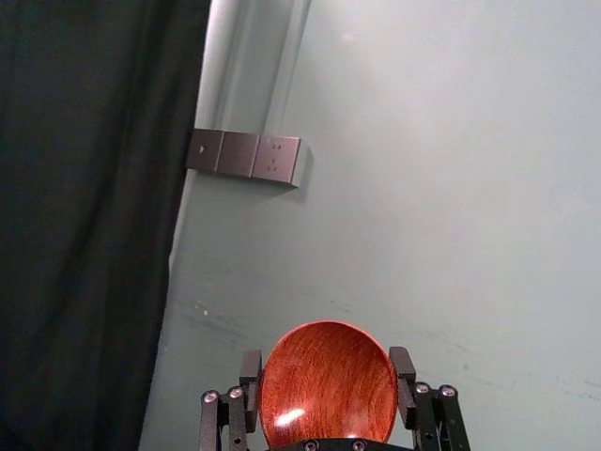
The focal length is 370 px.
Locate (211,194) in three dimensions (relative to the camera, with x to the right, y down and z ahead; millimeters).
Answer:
(-187, -69, 789)

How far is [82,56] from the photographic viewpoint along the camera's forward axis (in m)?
0.646

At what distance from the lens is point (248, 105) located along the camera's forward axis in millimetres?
768

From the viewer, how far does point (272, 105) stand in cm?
74.1

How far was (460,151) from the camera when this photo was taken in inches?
22.95

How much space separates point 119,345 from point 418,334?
23.36 inches

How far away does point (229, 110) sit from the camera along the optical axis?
30.94 inches

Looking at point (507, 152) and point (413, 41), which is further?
point (413, 41)

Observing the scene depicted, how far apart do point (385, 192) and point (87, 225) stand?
55.9cm

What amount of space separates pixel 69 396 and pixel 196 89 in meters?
0.678

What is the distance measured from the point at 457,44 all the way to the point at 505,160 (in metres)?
0.208

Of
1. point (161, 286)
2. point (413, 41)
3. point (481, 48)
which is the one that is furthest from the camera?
point (161, 286)

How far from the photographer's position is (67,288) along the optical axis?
0.697m

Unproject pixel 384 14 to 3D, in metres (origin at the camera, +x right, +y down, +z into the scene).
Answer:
(0.152, -0.379, 0.656)

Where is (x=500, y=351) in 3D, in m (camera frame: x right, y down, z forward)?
(0.292, 0.182, 0.533)

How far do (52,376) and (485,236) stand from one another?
82.1cm

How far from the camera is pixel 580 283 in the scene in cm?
50.1

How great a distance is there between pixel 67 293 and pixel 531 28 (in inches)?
36.01

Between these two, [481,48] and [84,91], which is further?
[84,91]

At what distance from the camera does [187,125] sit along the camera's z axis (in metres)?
0.778

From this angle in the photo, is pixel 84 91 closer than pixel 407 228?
No

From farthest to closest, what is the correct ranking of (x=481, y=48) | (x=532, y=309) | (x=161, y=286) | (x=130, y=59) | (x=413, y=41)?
(x=161, y=286) → (x=130, y=59) → (x=413, y=41) → (x=481, y=48) → (x=532, y=309)

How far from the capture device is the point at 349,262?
64.4 centimetres
